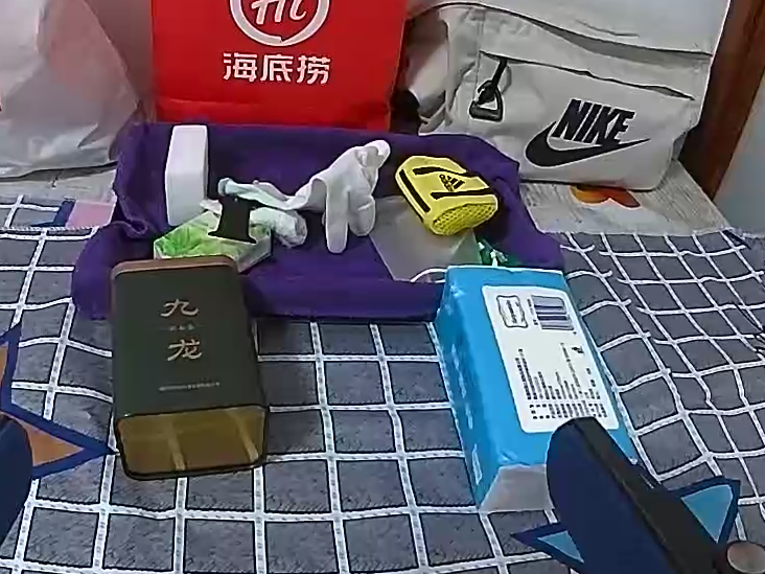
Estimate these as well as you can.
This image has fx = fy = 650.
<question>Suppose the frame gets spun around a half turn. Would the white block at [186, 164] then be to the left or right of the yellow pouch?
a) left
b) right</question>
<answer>b)</answer>
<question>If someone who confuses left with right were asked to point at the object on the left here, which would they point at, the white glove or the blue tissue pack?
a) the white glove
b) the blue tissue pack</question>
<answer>b)</answer>
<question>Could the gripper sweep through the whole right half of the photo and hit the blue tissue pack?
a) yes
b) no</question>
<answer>a)</answer>
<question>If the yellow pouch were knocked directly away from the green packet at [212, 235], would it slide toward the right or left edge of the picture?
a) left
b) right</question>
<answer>b)</answer>
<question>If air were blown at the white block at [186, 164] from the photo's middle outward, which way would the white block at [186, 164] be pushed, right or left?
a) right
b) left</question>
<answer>b)</answer>
